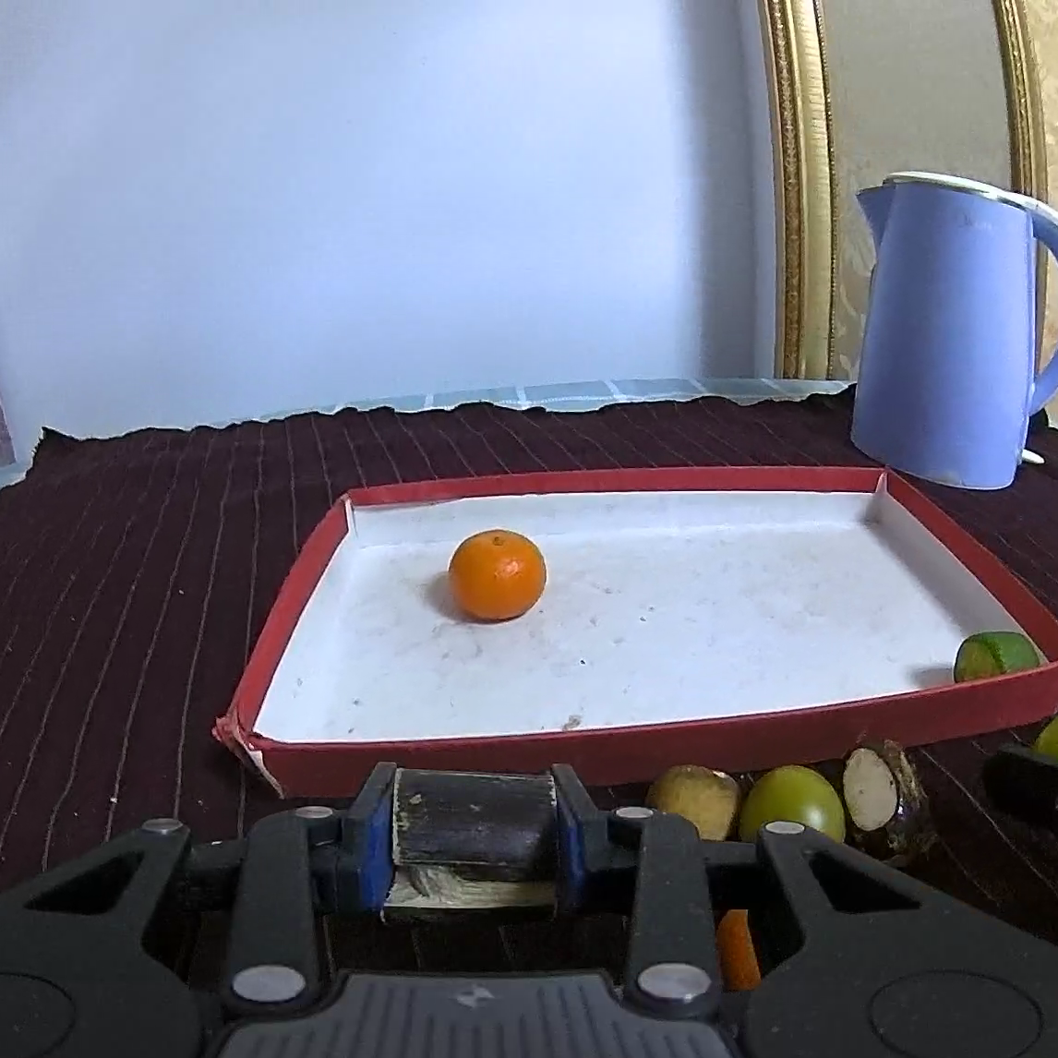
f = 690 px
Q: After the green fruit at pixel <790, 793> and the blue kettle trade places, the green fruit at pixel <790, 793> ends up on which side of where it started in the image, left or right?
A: Right.
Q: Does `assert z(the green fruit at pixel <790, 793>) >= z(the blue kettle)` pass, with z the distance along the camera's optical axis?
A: No.
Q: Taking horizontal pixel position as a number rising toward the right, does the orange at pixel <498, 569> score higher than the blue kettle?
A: No.
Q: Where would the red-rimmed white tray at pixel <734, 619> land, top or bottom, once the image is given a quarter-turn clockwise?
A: Bottom.
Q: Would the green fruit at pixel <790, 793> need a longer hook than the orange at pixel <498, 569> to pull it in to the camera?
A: No.
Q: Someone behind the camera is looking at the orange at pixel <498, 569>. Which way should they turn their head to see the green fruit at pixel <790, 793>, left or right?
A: Right.
